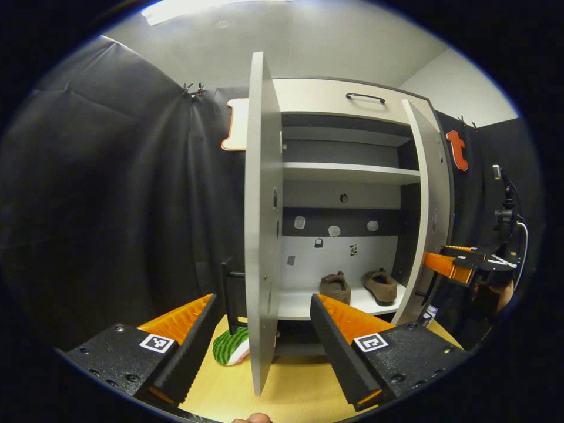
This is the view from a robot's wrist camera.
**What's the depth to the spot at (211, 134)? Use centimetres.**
I'd estimate 72.2 cm.

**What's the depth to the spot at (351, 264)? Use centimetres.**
I'd estimate 69.9 cm.

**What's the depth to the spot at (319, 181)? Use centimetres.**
I'd estimate 67.7 cm.

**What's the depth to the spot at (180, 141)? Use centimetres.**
I'd estimate 65.2 cm.

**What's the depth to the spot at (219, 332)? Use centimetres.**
I'd estimate 66.5 cm.

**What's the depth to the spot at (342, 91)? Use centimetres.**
I'd estimate 39.8 cm.

